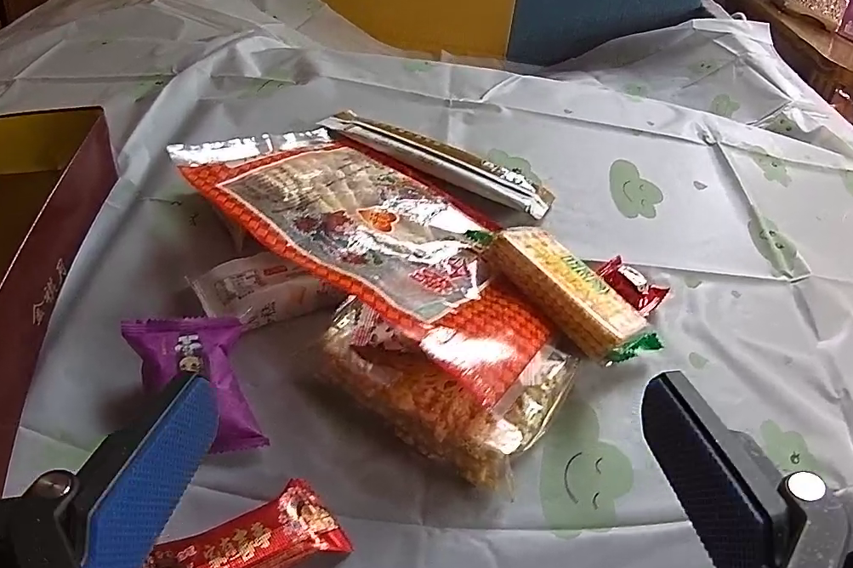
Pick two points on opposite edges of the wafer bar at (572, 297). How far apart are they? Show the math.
Real span ≈ 9.5 cm
Edges: (499, 231), (634, 354)
Apparent span = √((634 − 499)² + (354 − 231)²) = 183 px
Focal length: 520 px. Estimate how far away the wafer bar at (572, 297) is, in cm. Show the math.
Depth = focal length × real span / apparent span = 520 × 9.5 / 183 = 27.0 cm
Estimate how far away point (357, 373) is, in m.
0.218
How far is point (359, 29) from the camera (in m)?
0.967
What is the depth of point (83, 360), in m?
0.214
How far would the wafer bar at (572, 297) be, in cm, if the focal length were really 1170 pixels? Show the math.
Depth = focal length × real span / apparent span = 1170 × 9.5 / 183 = 60.7 cm
